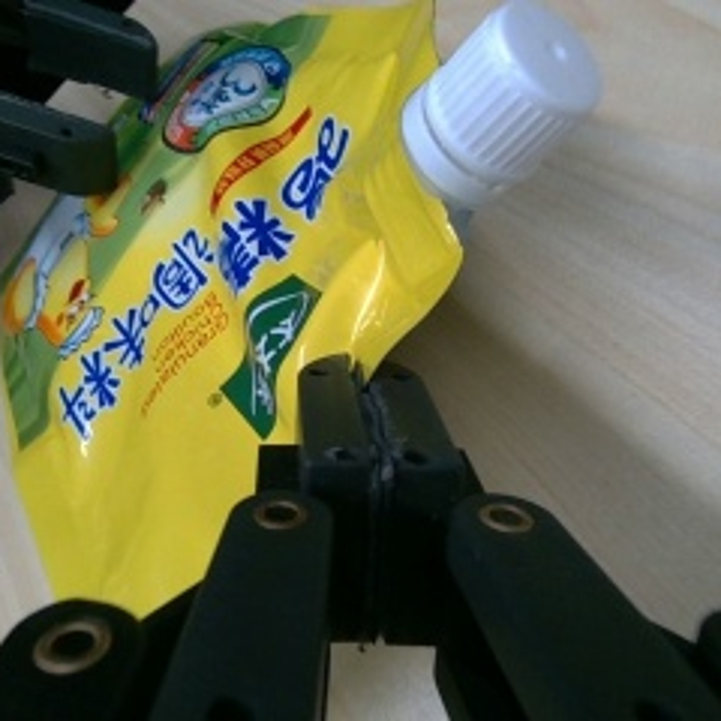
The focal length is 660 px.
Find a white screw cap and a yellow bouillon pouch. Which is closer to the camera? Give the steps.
White screw cap: at (497, 106), depth ≈ 8.3 cm
Yellow bouillon pouch: at (262, 256), depth ≈ 13.5 cm
Comparison: 8.3 < 13.5
Closer: white screw cap
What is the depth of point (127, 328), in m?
0.171
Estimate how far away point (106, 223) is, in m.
0.194
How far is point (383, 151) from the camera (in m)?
0.106
